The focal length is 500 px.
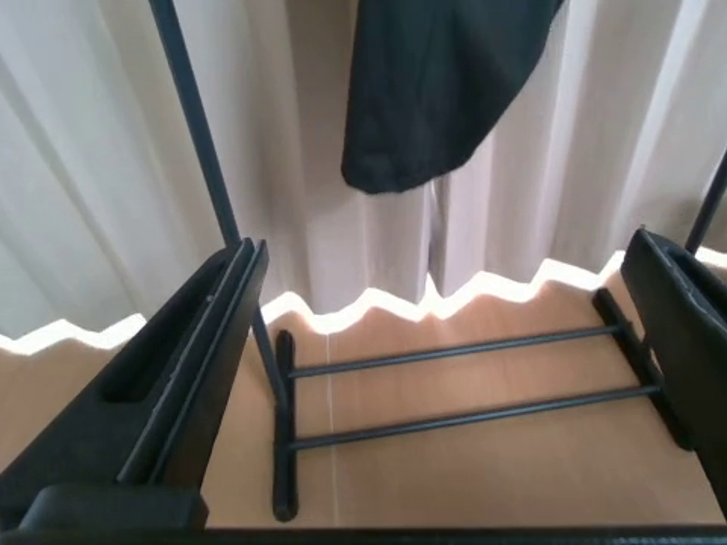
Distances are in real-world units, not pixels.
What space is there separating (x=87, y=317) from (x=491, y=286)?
0.957 m

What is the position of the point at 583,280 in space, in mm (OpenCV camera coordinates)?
(557, 20, 1220)

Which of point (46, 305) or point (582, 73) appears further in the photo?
point (46, 305)

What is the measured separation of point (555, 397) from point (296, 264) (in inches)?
24.19

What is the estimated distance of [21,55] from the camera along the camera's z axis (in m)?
0.798

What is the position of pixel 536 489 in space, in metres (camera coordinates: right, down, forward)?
(0.306, 0.385, 0.858)

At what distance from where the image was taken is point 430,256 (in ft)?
3.628

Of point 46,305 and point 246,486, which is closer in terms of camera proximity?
point 246,486

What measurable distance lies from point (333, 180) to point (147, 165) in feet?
1.116

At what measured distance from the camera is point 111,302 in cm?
117.1

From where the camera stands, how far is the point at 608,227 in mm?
1097

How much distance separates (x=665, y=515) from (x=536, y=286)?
578 millimetres

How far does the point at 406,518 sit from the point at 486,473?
0.546 ft

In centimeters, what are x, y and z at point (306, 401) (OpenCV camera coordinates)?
(-11.6, 26.7, 104.6)

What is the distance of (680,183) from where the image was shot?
3.540ft

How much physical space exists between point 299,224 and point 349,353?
1.033ft

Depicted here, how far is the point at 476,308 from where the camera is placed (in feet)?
3.938

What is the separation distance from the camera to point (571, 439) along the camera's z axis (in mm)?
921

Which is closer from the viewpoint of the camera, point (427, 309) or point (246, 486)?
point (246, 486)

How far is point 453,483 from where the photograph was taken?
882 millimetres

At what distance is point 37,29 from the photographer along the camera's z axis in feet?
2.544
